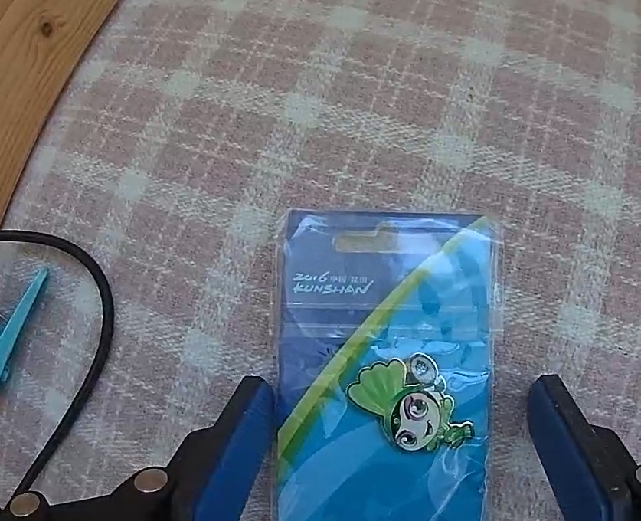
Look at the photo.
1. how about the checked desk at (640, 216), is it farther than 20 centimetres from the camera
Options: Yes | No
No
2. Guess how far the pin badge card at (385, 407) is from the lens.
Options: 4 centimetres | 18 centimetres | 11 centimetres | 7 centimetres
11 centimetres
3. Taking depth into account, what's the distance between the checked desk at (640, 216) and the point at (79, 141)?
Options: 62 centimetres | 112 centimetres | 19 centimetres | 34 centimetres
19 centimetres
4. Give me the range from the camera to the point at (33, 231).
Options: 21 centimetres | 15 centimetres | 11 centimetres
15 centimetres
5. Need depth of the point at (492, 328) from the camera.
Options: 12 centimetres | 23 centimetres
12 centimetres
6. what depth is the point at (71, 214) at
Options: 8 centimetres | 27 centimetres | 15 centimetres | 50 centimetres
15 centimetres
